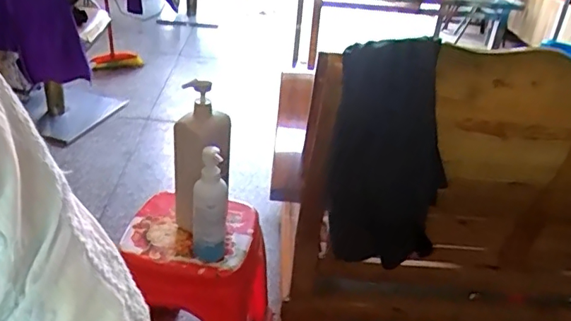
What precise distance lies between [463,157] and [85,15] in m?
1.995

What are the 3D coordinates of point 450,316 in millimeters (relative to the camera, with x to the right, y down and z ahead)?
(437, 413, 1399)

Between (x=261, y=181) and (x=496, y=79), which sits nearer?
(x=496, y=79)

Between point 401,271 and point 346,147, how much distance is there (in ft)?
1.431

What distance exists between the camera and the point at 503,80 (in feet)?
3.014

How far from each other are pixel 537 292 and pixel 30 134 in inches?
55.60

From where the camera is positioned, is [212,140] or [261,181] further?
[261,181]

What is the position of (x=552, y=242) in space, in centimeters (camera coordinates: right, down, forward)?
(67.4, 20.8, 133.3)

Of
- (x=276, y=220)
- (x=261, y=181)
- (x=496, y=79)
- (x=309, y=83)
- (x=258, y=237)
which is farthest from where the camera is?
(x=261, y=181)

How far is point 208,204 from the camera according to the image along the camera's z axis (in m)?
0.997

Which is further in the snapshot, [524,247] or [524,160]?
[524,247]

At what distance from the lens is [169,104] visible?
2.703m

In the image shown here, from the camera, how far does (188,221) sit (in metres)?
1.059

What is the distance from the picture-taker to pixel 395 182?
1.081 meters

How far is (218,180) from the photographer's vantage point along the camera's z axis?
100.7cm

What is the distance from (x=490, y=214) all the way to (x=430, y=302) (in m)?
0.301

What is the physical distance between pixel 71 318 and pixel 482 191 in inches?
44.31

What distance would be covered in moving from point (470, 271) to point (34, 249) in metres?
1.299

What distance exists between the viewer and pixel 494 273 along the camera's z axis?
135.8cm

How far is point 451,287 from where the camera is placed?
137.8cm

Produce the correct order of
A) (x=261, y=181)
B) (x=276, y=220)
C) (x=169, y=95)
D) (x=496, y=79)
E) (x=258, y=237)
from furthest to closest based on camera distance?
(x=169, y=95) → (x=261, y=181) → (x=276, y=220) → (x=258, y=237) → (x=496, y=79)

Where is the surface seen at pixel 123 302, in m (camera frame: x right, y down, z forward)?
(-0.069, 0.061, 0.226)

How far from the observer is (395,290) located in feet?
4.523
